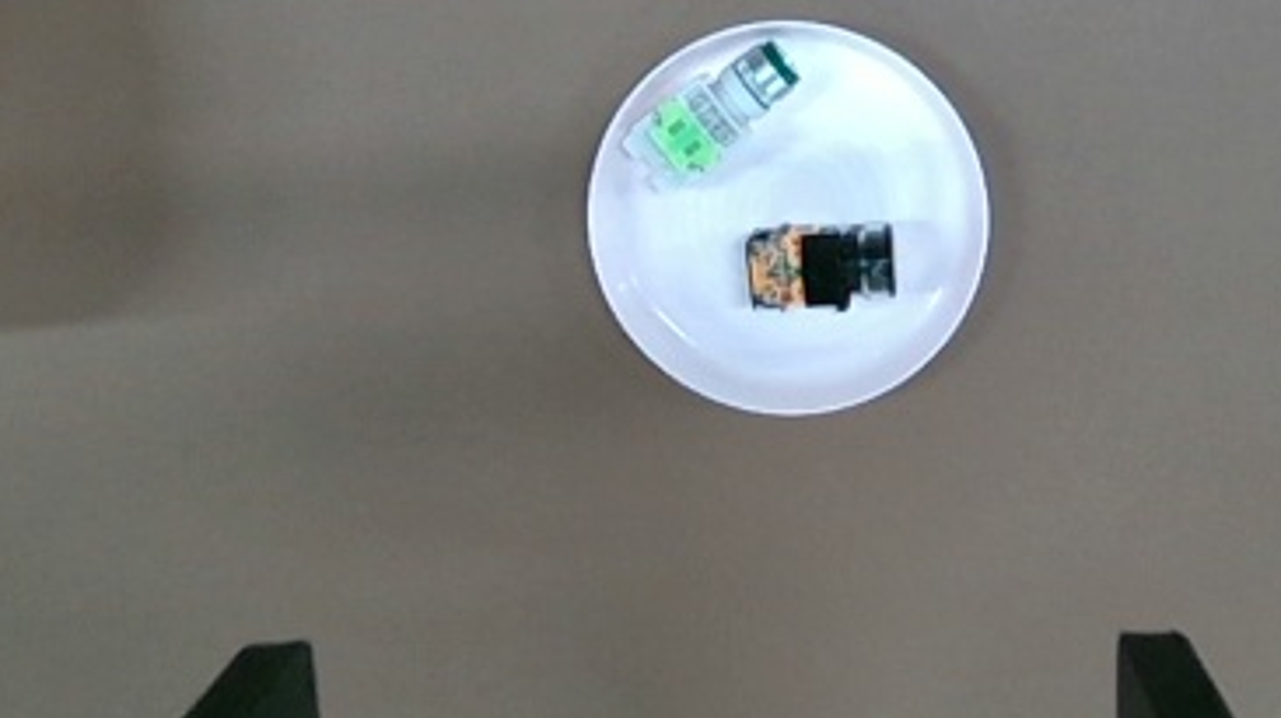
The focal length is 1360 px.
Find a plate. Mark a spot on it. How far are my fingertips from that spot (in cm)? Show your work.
Where the fingertips would meet: pixel (717, 663), depth ≈ 16.4 cm
Plate: pixel (862, 145), depth ≈ 62.9 cm
Ahead = object depth - fingertip depth = 62.9 - 16.4 = 46.5 cm
Right of the fingertips ≈ 3.7 cm
Down from the fingertips ≈ -7.1 cm
Total distance = √(ahead² + right² + down²) = √(46.5² + 3.7² + (-7.1)²) = 47.2 cm
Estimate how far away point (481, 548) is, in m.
0.681
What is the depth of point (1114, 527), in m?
0.656
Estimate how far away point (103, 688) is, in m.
0.709
